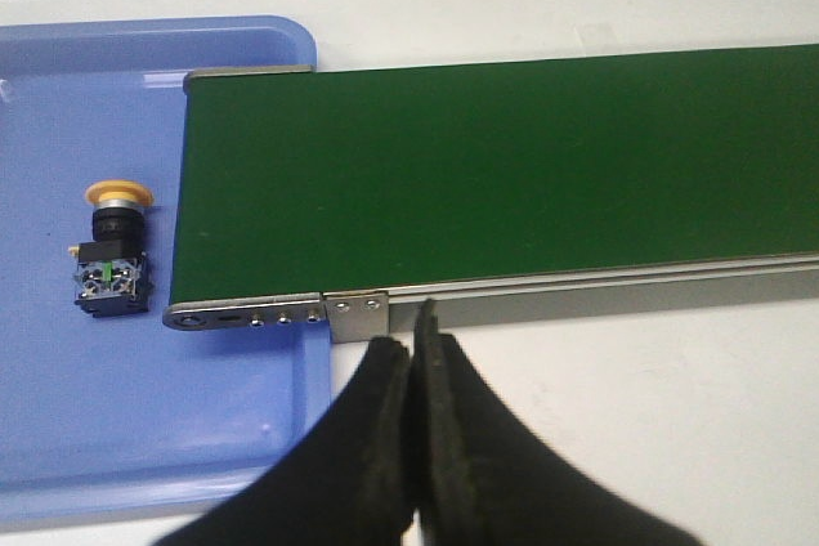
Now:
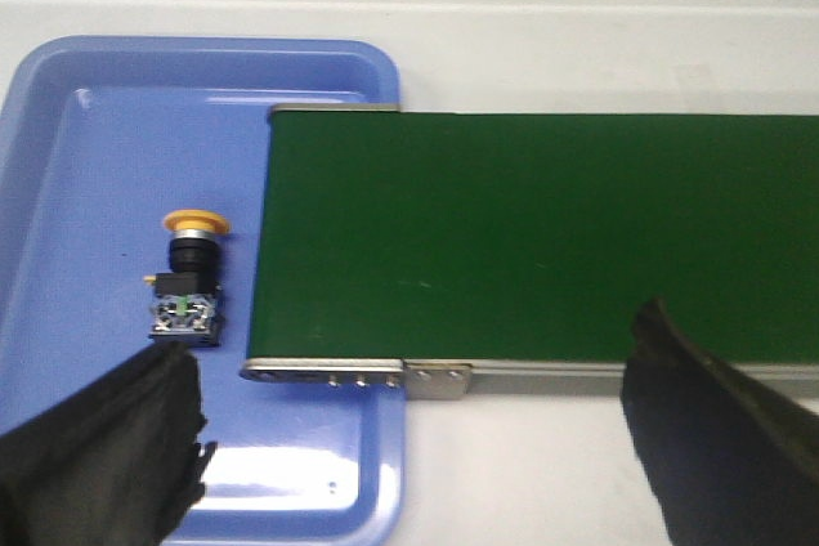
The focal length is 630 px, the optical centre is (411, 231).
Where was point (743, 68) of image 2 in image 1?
[641, 24]
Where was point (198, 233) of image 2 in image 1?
[121, 203]
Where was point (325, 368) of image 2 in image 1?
[245, 306]
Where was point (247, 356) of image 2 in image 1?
[170, 302]
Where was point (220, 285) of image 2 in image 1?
[146, 252]
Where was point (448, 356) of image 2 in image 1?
[365, 286]
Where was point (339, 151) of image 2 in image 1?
[253, 110]
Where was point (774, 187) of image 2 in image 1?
[662, 116]
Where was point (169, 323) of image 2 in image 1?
[94, 289]
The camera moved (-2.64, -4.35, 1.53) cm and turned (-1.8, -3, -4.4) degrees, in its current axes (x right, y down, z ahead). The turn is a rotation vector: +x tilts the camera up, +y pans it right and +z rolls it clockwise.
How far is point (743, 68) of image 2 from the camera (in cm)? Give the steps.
Match in image 1: (641, 24)
Lens distortion: small
With the camera's turn undone = (641, 24) rotated by (1.8, 3, 4.4) degrees = (698, 17)
Parallax in y = 17 - 68 = -51 px
Pixels from centre = 17 - 231 = -214 px
Depth = (focal length * move down - pixels from centre * move ahead) / parallax = (630 * (-4.35) - (-214) * 1.53) / (-51) = (-2740.5 - (-327.42)) / (-51) = -2413.08 / (-51) = 47.3 cm
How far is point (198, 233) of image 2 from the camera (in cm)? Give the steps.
Match in image 1: (121, 203)
Lens distortion: small
With the camera's turn undone = (121, 203) rotated by (1.8, 3, 4.4) degrees = (163, 163)
Parallax in y = 163 - 233 = -70 px
Pixels from centre = 163 - 231 = -68 px
Depth = (focal length * move down - pixels from centre * move ahead) / parallax = (630 * (-4.35) - (-68) * 1.53) / (-70) = (-2740.5 - (-104.04)) / (-70) = -2636.46 / (-70) = 37.7 cm
